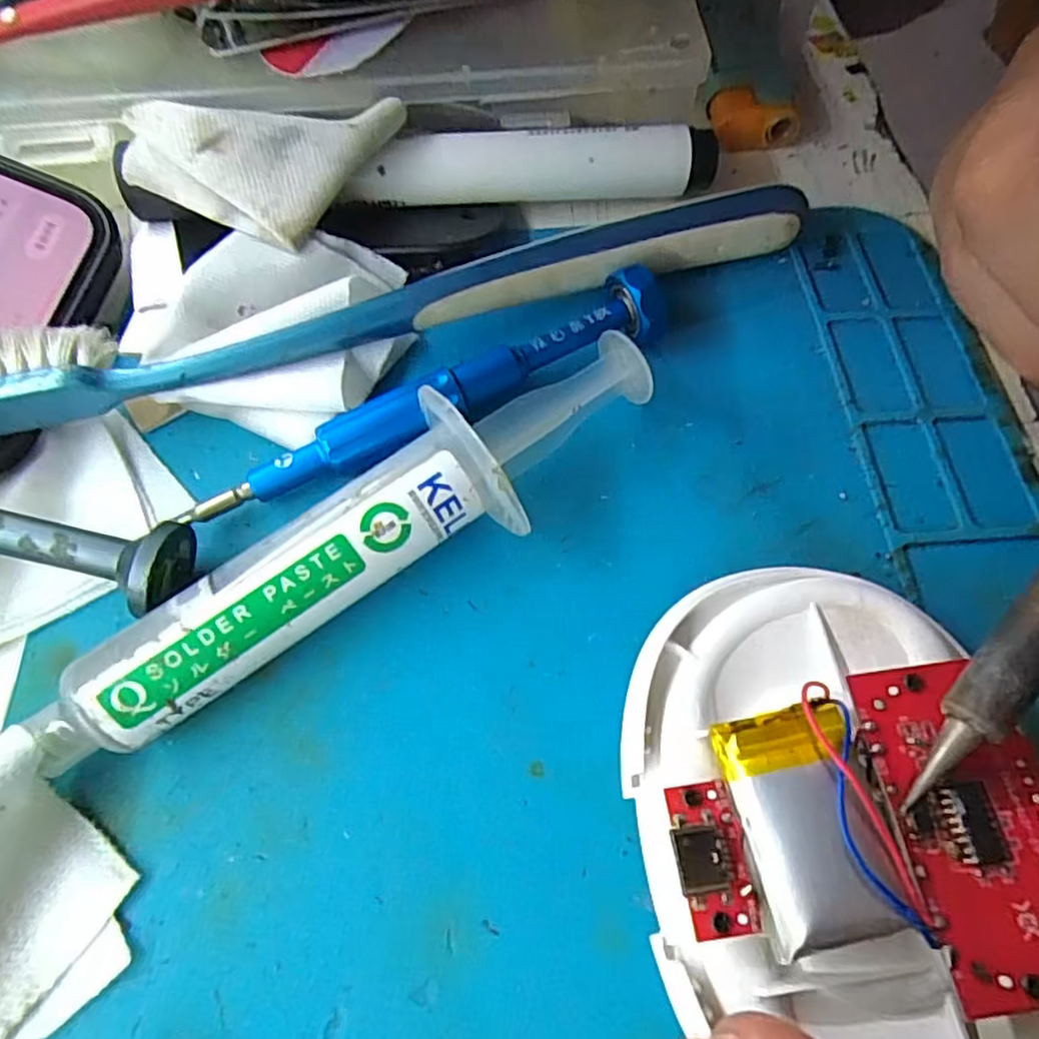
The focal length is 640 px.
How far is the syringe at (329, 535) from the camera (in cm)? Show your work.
Edges: (4, 732), (654, 374)
Actual size across the line of sight ~ 13.0 cm
Apparent size = sqrt((654 - 4)**2 + (732 - 374)**2) = 742 px
Depth = focal length * actual size / apparent size = 640 * 13.0 / 742 = 11.2 cm
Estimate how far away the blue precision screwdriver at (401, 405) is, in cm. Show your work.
Edges: (188, 525), (656, 286)
Actual size across the line of sight ~ 10.9 cm
Apparent size = sqrt((656 - 188)**2 + (525 - 286)**2) = 525 px
Depth = focal length * actual size / apparent size = 640 * 10.9 / 525 = 13.3 cm
